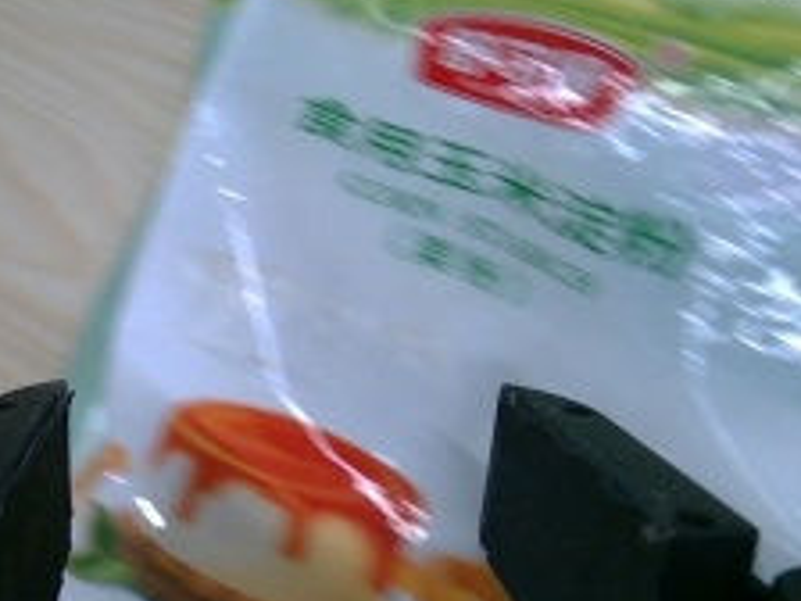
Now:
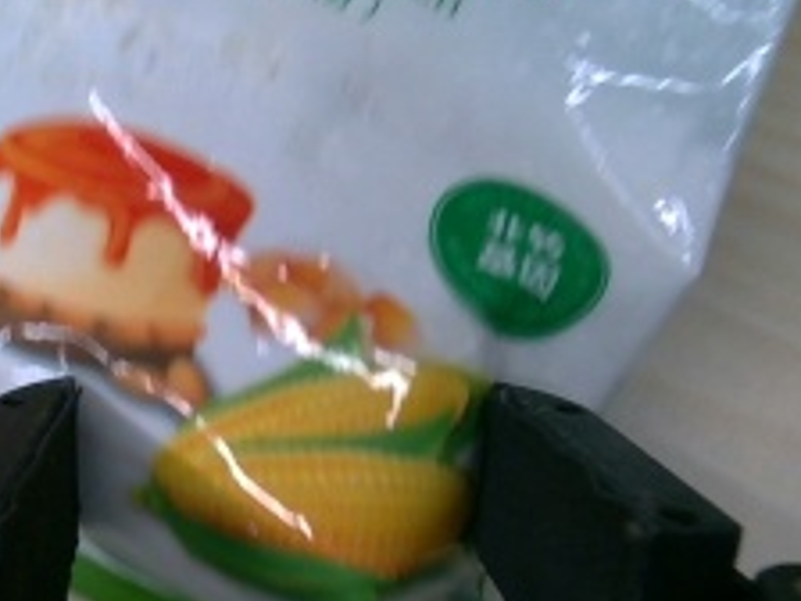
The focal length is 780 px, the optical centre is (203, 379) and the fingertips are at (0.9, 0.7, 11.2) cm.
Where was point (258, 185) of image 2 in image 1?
[421, 473]
